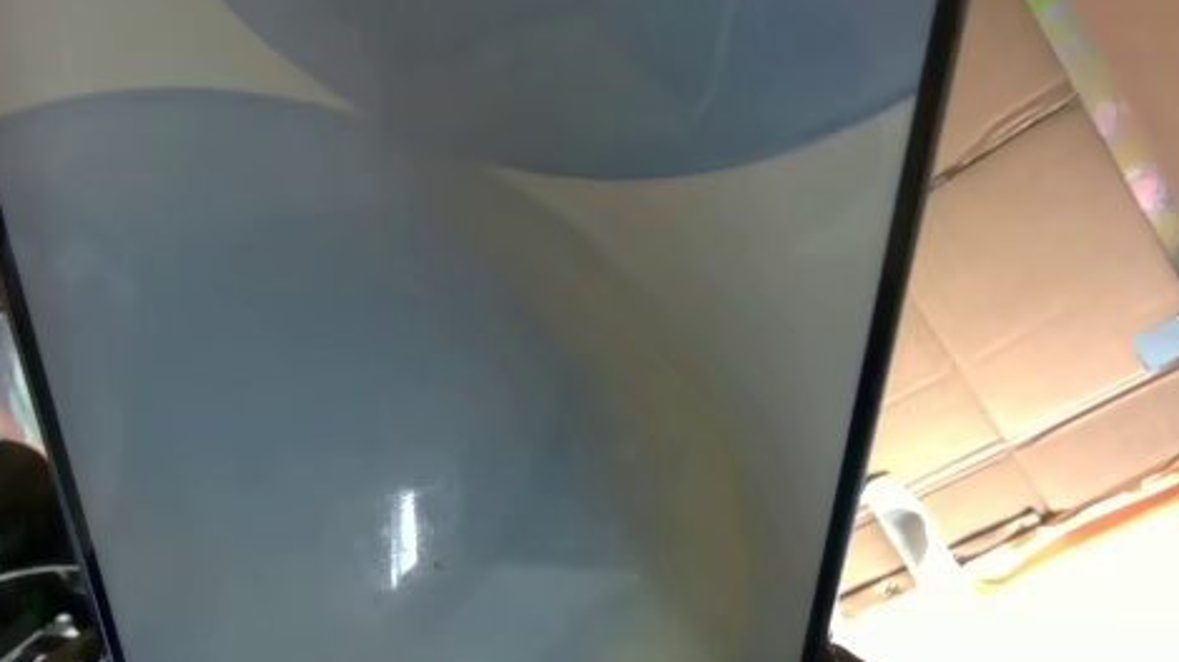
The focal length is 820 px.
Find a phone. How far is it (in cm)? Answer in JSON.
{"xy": [450, 196], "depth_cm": 6.8}
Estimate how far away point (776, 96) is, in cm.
6.3
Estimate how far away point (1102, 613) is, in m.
0.948
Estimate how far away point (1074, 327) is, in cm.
83.8
